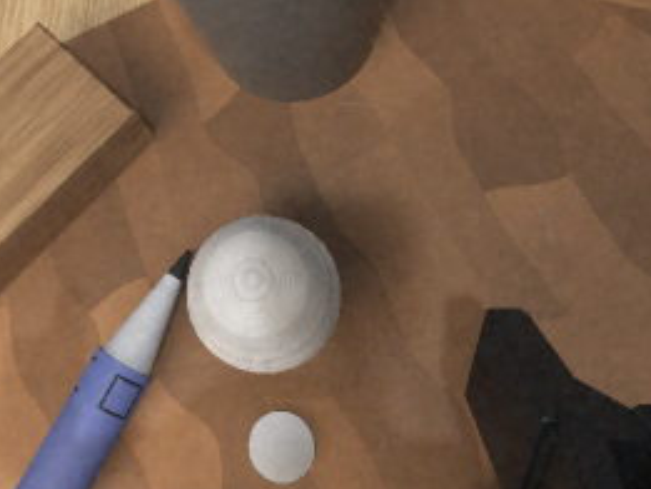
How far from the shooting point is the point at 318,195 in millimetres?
217

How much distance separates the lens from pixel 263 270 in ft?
0.56

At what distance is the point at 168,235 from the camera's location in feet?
0.71

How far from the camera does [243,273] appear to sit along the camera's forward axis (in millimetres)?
169

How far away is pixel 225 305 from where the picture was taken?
170mm

